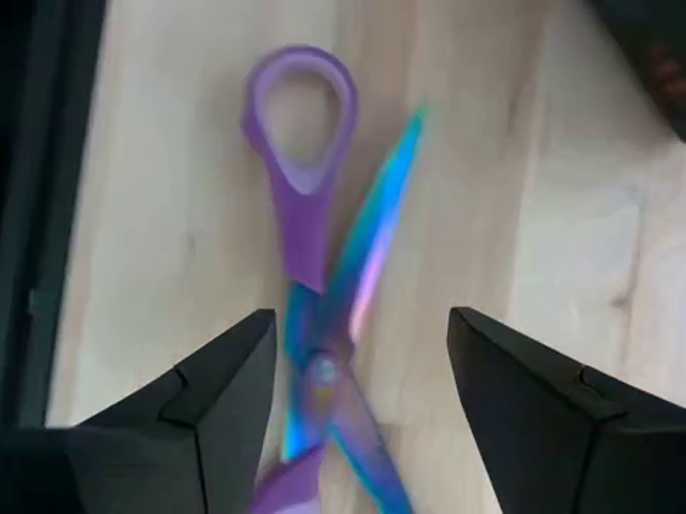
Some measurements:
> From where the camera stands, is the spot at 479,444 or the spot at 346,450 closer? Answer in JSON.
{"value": "spot at 479,444"}
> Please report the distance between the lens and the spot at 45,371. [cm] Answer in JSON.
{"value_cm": 13.9}
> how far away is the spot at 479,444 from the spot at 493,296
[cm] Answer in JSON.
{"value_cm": 7.4}
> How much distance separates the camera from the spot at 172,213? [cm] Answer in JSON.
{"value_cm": 14.4}
